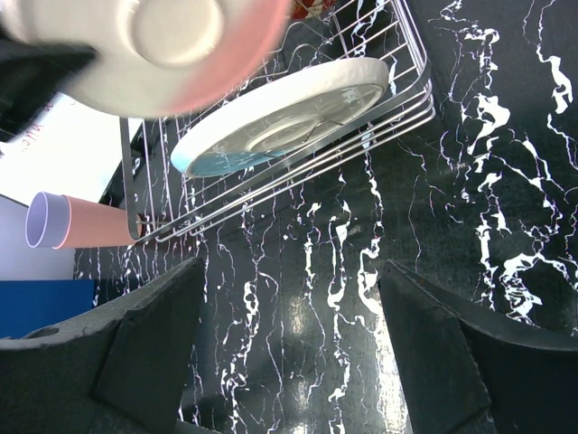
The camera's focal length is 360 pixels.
With respect to the gripper tips, the lateral displacement of the dish rack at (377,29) is 0.10 metres right.
The estimated depth of the dish rack from the camera is 0.41 metres.
